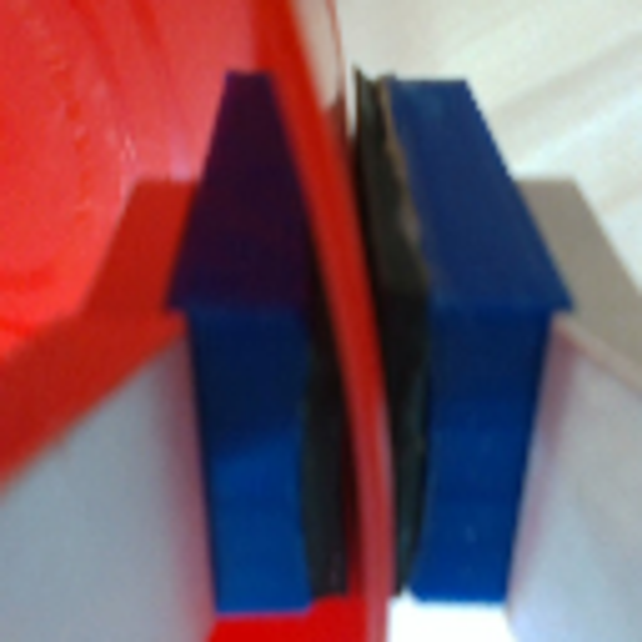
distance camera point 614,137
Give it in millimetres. 180mm
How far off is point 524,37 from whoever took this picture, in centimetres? 16.3cm
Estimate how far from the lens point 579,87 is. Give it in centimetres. 17.2cm
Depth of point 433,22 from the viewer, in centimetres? 15.8cm
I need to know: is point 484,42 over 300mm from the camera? No
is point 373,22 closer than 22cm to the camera Yes
